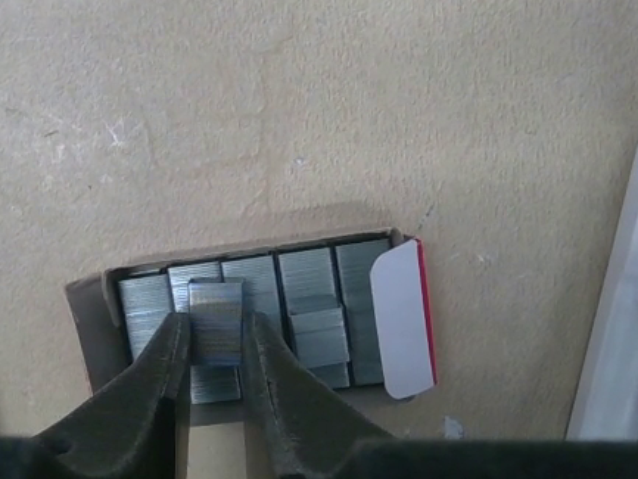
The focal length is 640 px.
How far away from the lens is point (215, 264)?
14.8 cm

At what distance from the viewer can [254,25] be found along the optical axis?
148 millimetres

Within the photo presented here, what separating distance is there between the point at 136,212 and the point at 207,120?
28mm

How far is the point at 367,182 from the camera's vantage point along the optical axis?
15.6 centimetres

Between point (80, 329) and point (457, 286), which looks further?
point (457, 286)

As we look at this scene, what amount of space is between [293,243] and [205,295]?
0.02m

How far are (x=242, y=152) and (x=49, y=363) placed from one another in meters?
0.07

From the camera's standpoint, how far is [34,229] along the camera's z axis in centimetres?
15.2

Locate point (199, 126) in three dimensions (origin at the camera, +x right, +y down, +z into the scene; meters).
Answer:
(-0.029, -0.027, 0.151)

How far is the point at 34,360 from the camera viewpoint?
157mm

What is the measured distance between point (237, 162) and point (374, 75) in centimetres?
3.7

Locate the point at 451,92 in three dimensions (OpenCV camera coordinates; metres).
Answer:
(0.030, -0.034, 0.154)

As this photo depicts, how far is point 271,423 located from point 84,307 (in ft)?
0.24

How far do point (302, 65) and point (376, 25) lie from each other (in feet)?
0.06

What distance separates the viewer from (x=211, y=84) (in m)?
0.15

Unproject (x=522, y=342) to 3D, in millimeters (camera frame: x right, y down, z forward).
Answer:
(49, 25, 164)

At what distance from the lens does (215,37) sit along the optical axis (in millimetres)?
148

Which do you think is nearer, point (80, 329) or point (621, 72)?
point (80, 329)

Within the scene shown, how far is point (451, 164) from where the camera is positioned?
0.16 meters

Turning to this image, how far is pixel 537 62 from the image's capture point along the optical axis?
6.07 inches

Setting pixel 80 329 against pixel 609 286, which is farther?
pixel 609 286
